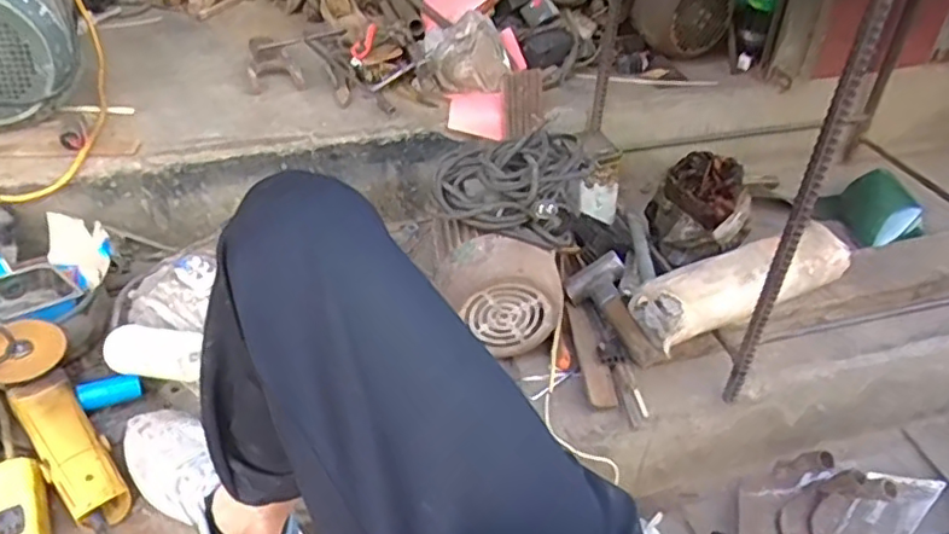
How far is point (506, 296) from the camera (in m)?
0.905
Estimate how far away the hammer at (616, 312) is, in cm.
96.9
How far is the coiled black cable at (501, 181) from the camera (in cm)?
96.1
